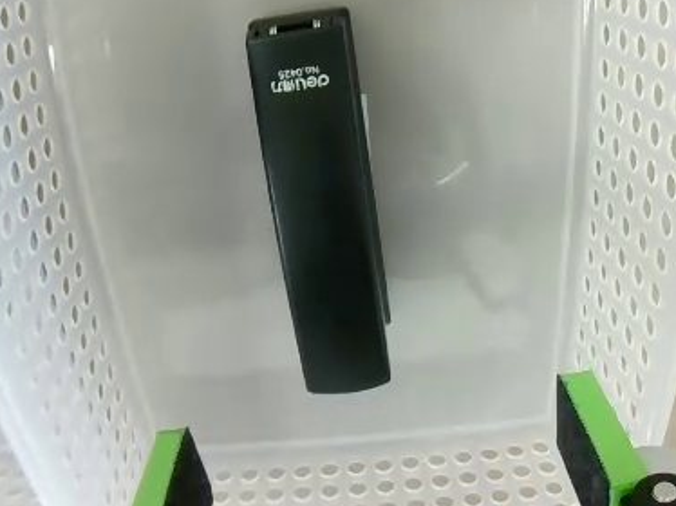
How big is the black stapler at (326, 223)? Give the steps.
Physical size: about 11.6 cm
Edge pixels: (295, 15), (352, 390)
Size in the image = sqrt((352 - 295)^2 + (390 - 15)^2) = 379 px
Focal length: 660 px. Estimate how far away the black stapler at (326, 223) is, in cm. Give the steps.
Depth = focal length * physical size / size in the image = 660 * 11.6 / 379 = 20.2 cm
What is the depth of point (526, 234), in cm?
24.4
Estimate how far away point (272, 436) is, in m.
0.28
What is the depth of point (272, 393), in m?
0.27
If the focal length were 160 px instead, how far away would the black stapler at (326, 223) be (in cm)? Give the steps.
Depth = focal length * physical size / size in the image = 160 * 11.6 / 379 = 4.9 cm
